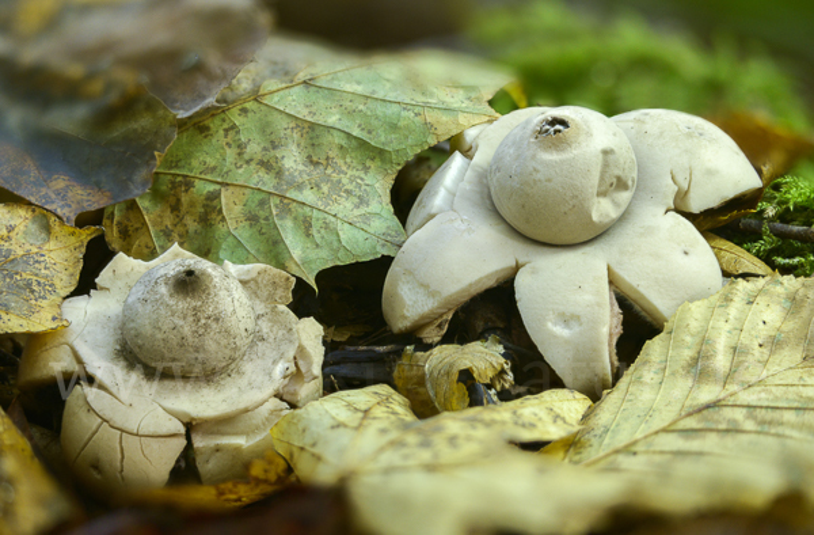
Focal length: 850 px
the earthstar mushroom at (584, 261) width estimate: 68 mm.
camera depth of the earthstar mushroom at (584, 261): 147 mm.
